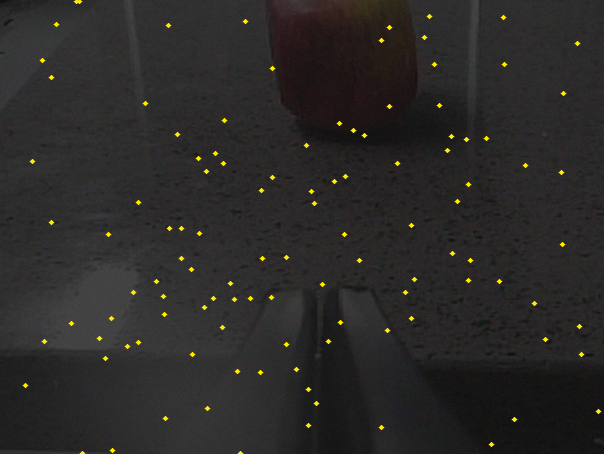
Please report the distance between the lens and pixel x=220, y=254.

Roughly 33.3cm

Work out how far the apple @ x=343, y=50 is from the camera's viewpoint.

Roughly 38.2cm

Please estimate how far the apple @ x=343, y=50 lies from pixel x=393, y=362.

Roughly 29.3cm

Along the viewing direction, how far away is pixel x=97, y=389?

Roughly 29.4cm

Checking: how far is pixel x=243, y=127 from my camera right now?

Roughly 42.3cm

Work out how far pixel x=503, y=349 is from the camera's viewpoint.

Roughly 28.4cm

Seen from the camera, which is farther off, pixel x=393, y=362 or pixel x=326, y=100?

Pixel x=326, y=100

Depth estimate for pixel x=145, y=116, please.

Roughly 43.8cm

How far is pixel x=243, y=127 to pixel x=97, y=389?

Roughly 16.3cm

